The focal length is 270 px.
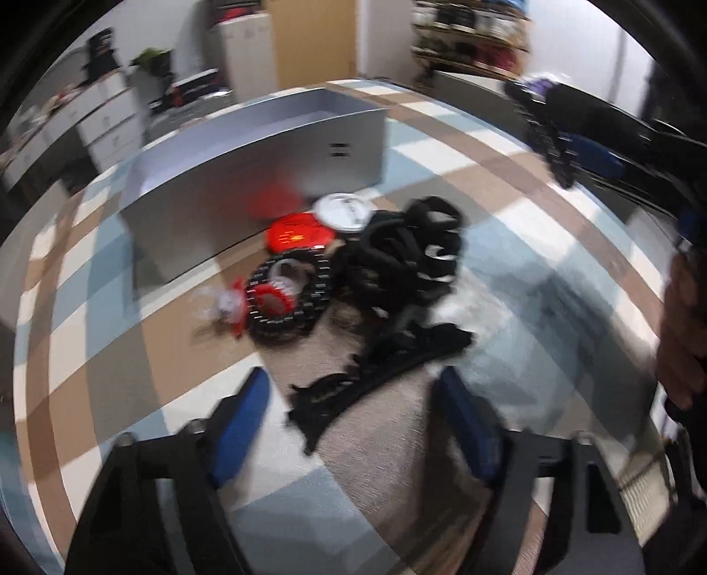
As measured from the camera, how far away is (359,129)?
15.4 centimetres

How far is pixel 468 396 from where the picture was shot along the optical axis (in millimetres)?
89

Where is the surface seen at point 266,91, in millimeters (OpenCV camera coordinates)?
(-505, -1220, 1164)

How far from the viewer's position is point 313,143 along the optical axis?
0.144 metres

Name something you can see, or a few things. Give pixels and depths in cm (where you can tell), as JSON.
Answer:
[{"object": "red badge", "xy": [298, 233], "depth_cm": 16.1}, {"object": "white round badge", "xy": [343, 212], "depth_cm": 17.3}, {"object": "black beaded bracelet", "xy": [287, 294]}, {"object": "grey open box", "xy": [252, 177], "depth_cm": 13.9}, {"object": "black lace choker", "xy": [376, 376]}]

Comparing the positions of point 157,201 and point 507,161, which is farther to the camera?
point 507,161

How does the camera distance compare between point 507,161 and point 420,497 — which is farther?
point 507,161

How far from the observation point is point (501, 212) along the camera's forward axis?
0.614 ft

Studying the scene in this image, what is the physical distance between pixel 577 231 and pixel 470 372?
0.191 m

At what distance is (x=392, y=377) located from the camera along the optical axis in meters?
0.114

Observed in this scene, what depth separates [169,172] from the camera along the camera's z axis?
16.9 centimetres

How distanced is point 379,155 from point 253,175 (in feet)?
0.316

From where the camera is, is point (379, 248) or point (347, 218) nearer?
point (379, 248)

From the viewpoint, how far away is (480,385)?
0.117 m

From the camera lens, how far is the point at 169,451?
0.058 metres

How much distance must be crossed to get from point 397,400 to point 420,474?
0.117ft

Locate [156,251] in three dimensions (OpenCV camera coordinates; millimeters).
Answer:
(-117, -30, 129)

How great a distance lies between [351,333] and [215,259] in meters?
0.102
